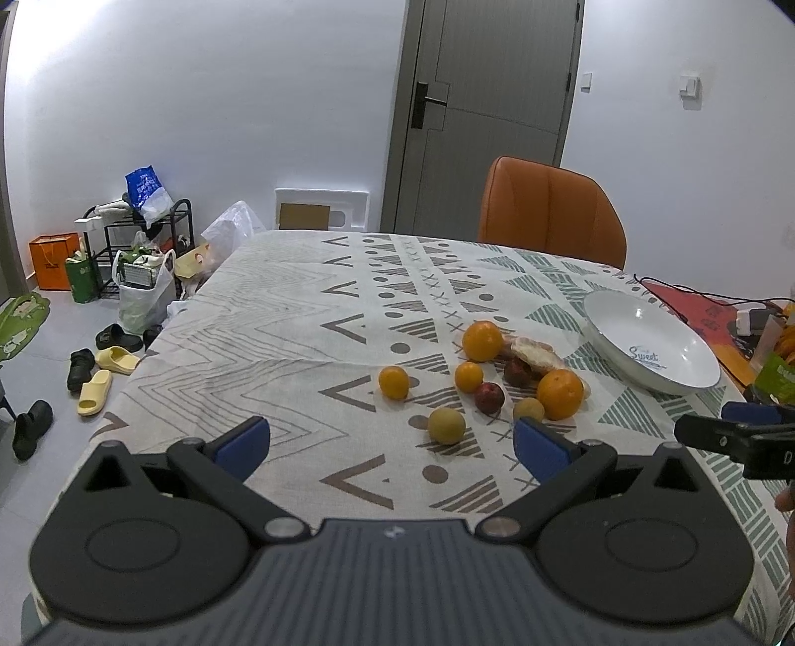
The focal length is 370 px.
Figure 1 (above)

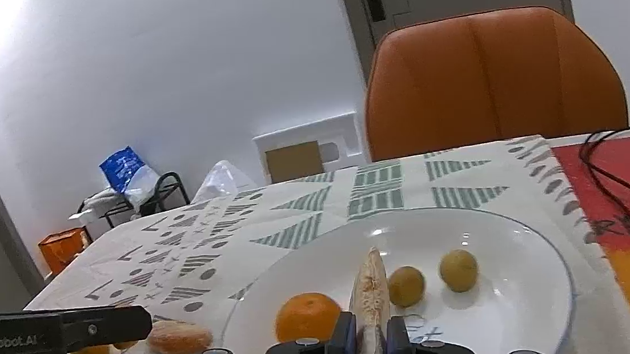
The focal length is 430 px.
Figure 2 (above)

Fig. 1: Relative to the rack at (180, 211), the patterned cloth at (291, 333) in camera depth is closer.
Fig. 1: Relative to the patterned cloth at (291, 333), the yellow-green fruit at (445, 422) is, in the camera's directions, 5 inches right, 2 inches down and 4 inches back.
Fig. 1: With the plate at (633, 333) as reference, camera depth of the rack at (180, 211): farther.
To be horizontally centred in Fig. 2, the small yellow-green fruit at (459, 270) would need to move left.
